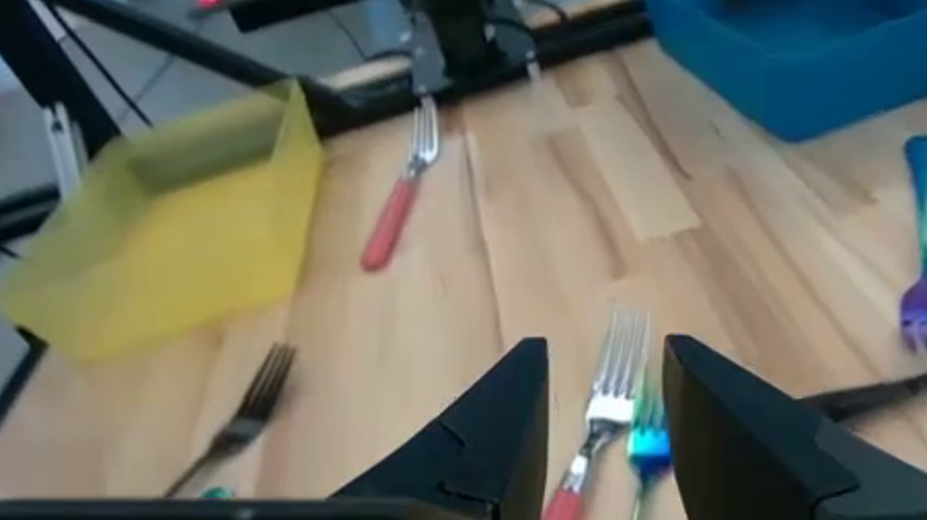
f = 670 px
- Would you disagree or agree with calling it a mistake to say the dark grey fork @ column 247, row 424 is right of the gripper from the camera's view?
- Agree
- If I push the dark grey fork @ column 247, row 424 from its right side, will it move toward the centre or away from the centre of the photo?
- Away from the centre
